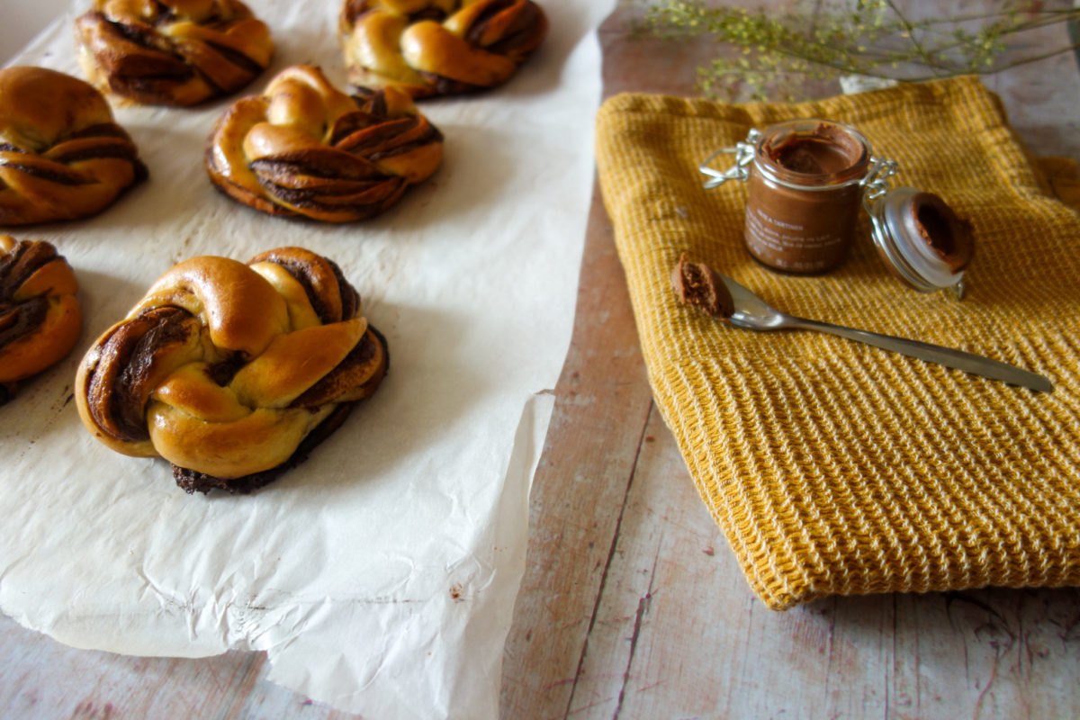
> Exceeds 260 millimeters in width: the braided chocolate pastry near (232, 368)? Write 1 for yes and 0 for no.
0
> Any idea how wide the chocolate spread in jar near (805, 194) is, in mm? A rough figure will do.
61
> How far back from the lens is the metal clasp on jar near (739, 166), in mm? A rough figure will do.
406
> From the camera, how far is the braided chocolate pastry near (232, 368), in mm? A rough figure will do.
373
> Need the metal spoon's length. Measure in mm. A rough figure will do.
130
